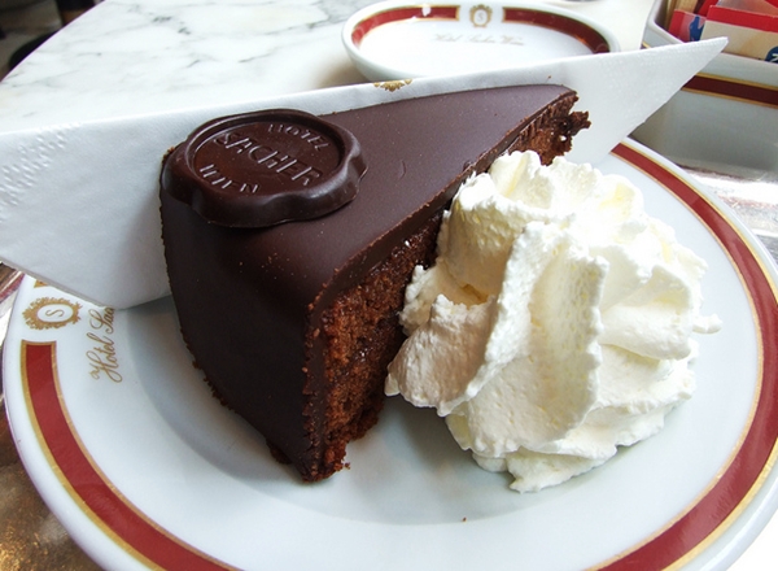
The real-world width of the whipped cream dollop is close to 7.2 centimeters.
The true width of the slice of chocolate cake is 6.2 centimeters.
